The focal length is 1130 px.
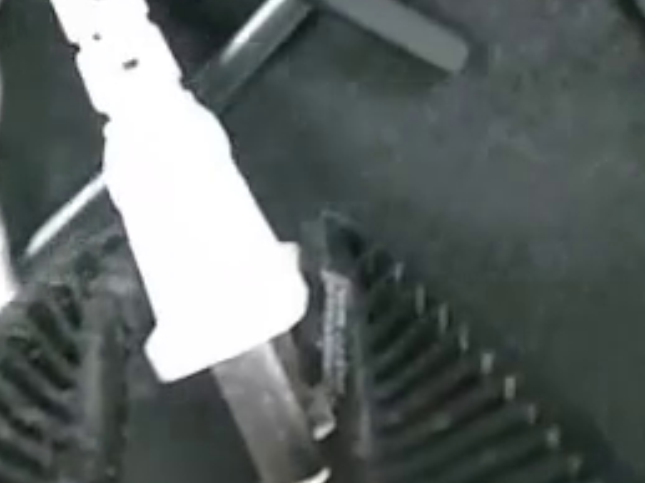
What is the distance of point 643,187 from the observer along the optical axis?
0.465 ft

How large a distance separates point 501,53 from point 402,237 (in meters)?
0.03

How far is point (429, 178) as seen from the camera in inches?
5.39

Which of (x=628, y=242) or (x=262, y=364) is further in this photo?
(x=628, y=242)

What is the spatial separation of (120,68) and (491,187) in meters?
0.05

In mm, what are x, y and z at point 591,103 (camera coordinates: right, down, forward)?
(33, -17, 137)

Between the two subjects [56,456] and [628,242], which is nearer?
[56,456]

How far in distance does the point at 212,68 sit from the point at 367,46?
18 millimetres

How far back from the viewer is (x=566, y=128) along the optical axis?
13.7cm

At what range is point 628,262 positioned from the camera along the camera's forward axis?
145 mm

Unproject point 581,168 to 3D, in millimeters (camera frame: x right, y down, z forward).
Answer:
(32, -9, 140)

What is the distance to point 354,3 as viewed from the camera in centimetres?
12.4

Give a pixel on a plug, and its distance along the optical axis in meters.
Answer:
(168, 185), 0.111 meters

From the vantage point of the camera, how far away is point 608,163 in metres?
0.14

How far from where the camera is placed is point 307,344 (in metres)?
0.12

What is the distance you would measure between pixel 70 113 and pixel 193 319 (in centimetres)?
3.1

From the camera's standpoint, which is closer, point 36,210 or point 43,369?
point 43,369

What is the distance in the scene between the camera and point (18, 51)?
124 mm
